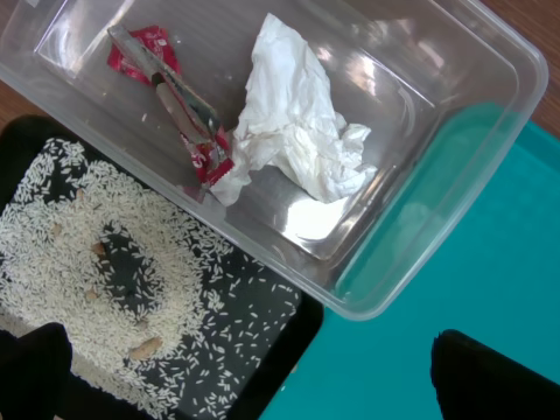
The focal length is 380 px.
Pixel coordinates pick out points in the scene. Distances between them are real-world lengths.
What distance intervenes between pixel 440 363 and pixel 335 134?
0.647 ft

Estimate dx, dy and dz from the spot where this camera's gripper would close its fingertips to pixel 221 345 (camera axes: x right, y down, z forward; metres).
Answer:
(-0.042, 0.081, 0.222)

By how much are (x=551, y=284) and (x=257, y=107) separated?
295mm

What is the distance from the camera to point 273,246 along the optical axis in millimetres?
295

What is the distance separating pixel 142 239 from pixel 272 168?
121 mm

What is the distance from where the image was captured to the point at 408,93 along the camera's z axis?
1.024ft

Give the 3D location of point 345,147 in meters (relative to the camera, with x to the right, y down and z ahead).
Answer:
(0.048, -0.046, 0.283)

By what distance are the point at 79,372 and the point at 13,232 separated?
130mm

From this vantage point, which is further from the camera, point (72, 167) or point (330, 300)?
point (72, 167)

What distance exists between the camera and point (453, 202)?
8.83 inches

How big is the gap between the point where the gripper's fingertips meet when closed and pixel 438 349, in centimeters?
4.7

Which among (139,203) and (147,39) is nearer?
(147,39)

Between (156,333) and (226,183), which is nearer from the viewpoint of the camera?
(226,183)

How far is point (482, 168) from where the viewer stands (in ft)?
0.725

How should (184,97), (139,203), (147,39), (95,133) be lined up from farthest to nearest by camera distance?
1. (139,203)
2. (147,39)
3. (184,97)
4. (95,133)

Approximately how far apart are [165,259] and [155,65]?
0.150 m

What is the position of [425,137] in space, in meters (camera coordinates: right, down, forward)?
(0.117, -0.059, 0.316)

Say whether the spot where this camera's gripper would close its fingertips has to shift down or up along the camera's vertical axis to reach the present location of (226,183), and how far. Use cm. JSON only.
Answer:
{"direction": "up", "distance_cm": 5.3}

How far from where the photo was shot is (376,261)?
0.956 feet

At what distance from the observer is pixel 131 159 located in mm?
204

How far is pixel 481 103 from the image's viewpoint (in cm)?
27.5

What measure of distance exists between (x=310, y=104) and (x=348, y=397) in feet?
0.813

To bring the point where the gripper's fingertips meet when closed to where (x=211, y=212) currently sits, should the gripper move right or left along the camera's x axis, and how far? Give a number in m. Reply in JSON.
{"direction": "left", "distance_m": 0.031}

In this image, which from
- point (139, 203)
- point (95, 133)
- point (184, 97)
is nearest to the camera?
point (95, 133)

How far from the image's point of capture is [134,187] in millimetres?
301

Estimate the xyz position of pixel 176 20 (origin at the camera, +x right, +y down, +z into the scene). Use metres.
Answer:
(-0.081, -0.149, 0.292)

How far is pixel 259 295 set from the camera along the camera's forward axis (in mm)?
317
